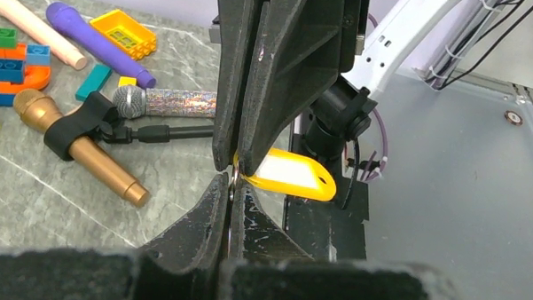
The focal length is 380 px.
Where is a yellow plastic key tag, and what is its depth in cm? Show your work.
Pixel: (289, 173)
Edges: (288, 193), (297, 154)
Apparent size = √((297 - 288)² + (193 - 154)²) = 40 px
Real size ≈ 1.7 cm
Distance = focal length · real size / apparent size = 380 · 1.7 / 40 = 16.1 cm
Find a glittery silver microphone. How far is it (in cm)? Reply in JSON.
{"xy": [164, 102], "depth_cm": 57.4}
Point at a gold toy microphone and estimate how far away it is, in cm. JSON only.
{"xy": [36, 108], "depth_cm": 51.1}
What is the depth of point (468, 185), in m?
0.646
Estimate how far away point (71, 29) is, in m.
0.638
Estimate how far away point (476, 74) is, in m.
0.866
